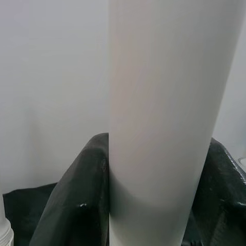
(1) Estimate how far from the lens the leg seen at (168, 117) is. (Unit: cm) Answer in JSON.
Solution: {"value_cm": 5.4}
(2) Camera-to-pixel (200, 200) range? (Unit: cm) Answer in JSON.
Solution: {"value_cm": 6.6}
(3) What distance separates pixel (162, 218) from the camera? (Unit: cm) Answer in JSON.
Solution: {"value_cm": 6.8}
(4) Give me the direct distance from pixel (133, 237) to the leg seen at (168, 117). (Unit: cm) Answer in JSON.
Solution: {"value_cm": 4.9}
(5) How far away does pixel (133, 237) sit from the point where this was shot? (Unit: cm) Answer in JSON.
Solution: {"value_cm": 7.5}
